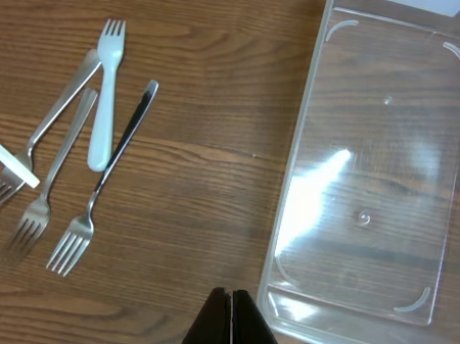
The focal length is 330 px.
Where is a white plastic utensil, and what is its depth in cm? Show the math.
Position in the image: (111, 39)
Opposite edges: (98, 171), (113, 19)
Apparent size = √((113 − 98)² + (171 − 19)²) = 153 px
Physical size ≈ 15.7 cm
Depth = focal length × physical size ÷ apparent size = 330 × 15.7 ÷ 153 = 33.9 cm
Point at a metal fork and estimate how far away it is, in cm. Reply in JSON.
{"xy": [78, 236], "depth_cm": 31.0}
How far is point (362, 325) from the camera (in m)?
0.298
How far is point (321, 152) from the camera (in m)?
0.322
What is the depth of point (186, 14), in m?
0.341
